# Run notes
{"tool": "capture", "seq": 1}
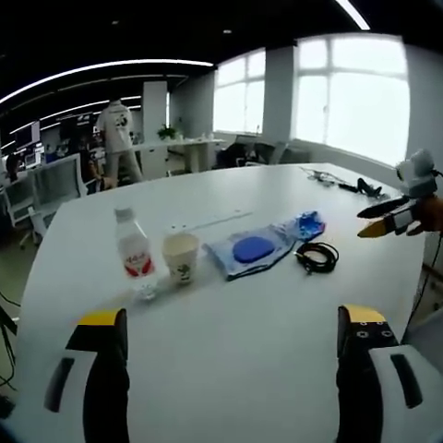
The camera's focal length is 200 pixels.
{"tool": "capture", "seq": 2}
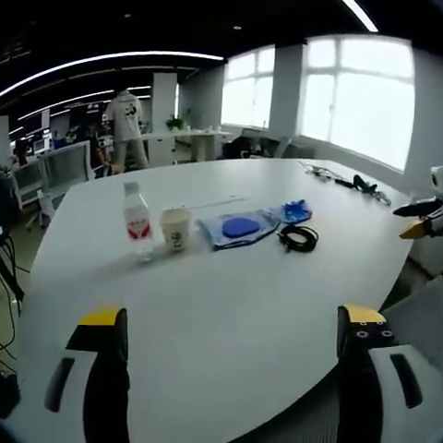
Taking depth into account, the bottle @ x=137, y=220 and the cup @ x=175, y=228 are 86 mm apart.
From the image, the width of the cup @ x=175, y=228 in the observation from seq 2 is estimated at 58 mm.
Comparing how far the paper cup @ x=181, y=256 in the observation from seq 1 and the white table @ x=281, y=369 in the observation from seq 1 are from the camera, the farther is the paper cup.
